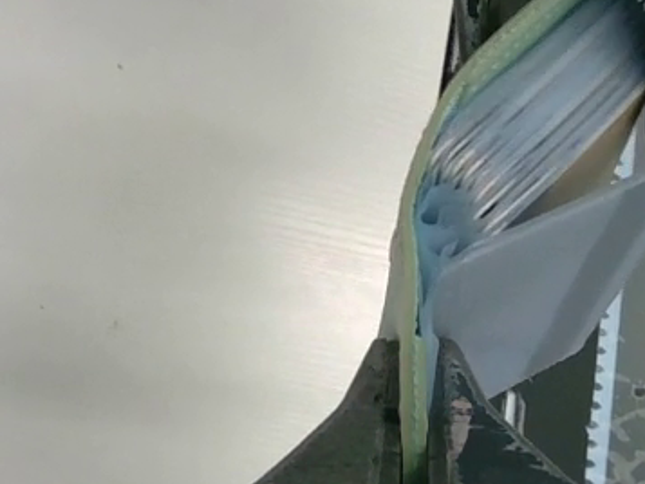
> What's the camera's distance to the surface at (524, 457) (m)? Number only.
0.09
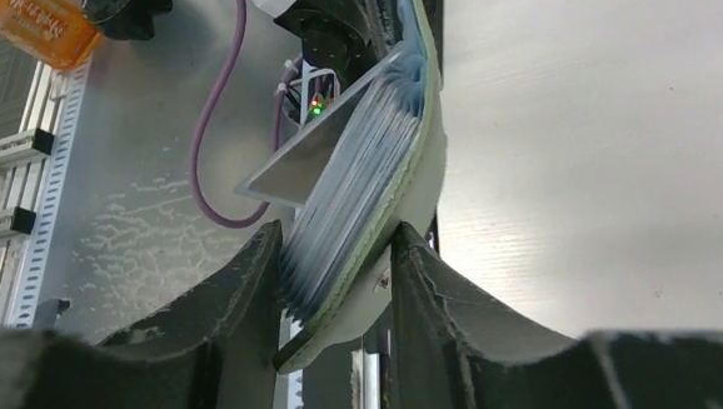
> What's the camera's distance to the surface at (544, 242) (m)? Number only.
0.40
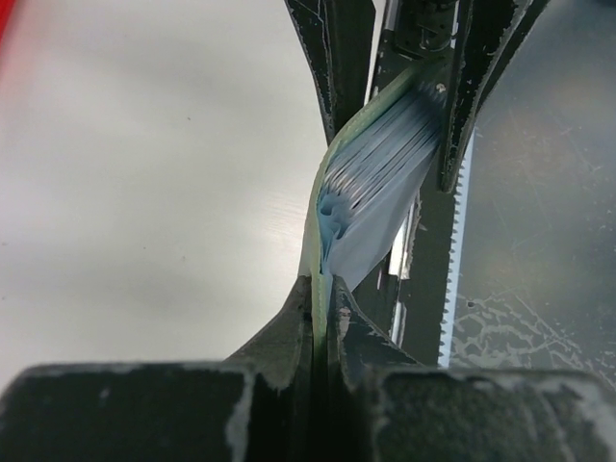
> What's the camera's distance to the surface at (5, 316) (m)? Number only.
0.34
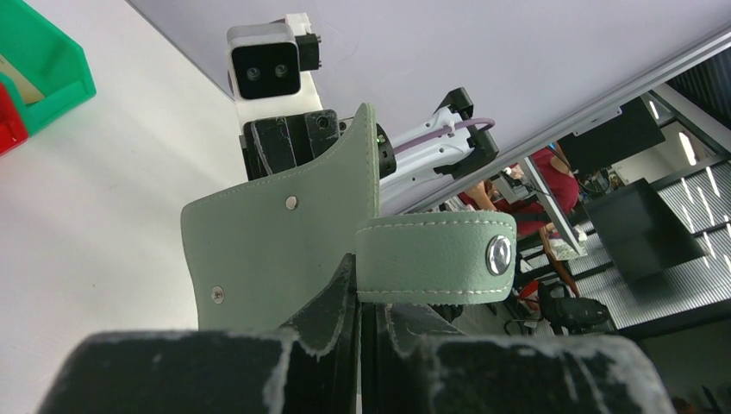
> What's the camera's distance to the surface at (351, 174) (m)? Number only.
0.14
